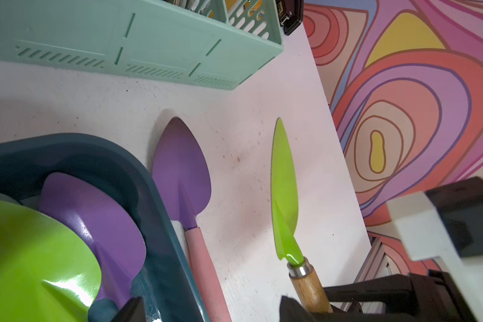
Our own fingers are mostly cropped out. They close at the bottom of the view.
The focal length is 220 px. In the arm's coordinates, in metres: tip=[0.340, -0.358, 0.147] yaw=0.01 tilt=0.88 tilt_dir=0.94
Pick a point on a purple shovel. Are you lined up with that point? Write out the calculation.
Purple shovel: at (185, 172)
Where the gripper would land, going straight down: (129, 272)
Error right in the image ≈ 0.052 m
Error up in the image ≈ 0.094 m
Image right, in the arm's axes = (cos(yaw), sin(yaw)) = (cos(0.01), sin(0.01)) = (1.000, 0.010)
Image up, in the arm's axes = (-sin(yaw), cos(yaw)) = (-0.010, 1.000)
Move = error right × image right + error up × image up = 0.052 × (1.000, 0.010) + 0.094 × (-0.010, 1.000) = (0.051, 0.095) m
Goal = tip + move = (0.340, -0.358) + (0.051, 0.095) = (0.391, -0.263) m
Distance to move = √(0.051² + 0.095²) = 0.108 m
Lined up (within 0.02 m)? 0.108 ≥ 0.02, so no
